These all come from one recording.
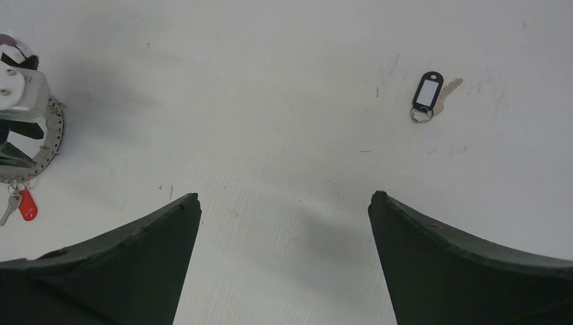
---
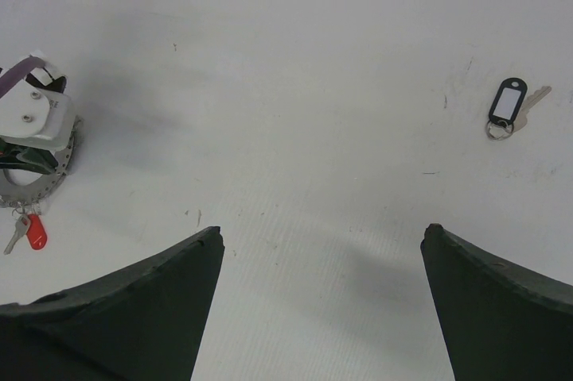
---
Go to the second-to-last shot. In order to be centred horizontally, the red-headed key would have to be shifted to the right.
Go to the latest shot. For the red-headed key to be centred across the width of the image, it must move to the right.
